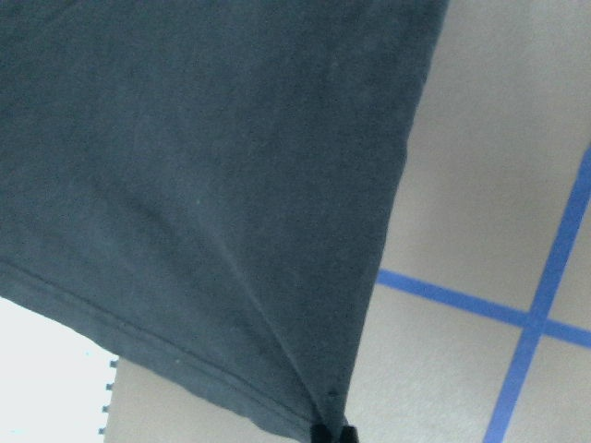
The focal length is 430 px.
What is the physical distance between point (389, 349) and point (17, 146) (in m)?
0.256

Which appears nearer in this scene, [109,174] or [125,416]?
[109,174]

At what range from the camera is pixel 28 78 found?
0.841ft

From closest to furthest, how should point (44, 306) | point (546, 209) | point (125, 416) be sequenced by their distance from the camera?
point (546, 209) → point (44, 306) → point (125, 416)

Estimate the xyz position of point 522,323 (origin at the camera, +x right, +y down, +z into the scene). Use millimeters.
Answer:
(128, 59, 241)

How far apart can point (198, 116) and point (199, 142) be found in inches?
0.58

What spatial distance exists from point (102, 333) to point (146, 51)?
0.168m

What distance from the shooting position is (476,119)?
24.1 centimetres

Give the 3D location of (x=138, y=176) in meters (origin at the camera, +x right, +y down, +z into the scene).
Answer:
(-0.092, -0.025, 0.247)

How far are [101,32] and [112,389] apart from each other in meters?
0.230

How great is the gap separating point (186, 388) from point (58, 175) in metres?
0.147

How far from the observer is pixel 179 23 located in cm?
24.2

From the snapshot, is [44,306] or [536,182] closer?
[536,182]

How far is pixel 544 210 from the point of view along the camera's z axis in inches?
9.24

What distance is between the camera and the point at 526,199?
0.776 feet

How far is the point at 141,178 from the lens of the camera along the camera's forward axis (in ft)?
0.810

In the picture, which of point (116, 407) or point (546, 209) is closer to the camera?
point (546, 209)

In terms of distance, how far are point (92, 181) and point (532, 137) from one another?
25.1cm

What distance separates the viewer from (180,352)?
0.818 ft

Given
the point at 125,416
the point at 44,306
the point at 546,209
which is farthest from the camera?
the point at 125,416

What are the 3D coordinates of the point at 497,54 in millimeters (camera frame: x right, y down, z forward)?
(111, -92, 236)

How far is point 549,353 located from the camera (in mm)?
239

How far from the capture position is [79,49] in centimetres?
25.2
